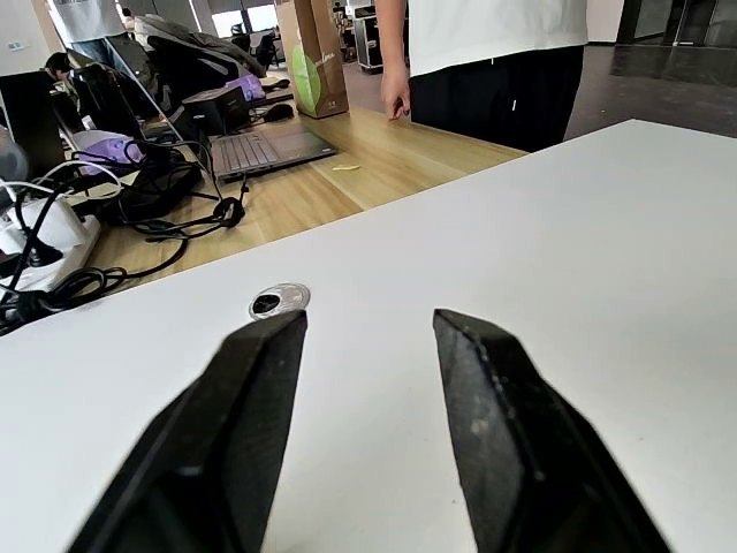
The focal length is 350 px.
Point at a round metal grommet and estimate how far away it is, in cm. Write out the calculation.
Pixel: (282, 298)
Endpoints: (249, 306), (309, 292)
Size in the image = sqrt((309 - 249)^2 + (306 - 292)^2) = 62 px
Real size ≈ 6.1 cm
Distance = focal length * real size / size in the image = 350 * 6.1 / 62 = 34.4 cm
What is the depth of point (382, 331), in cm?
29.6
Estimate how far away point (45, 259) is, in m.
0.439
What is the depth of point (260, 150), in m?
0.808
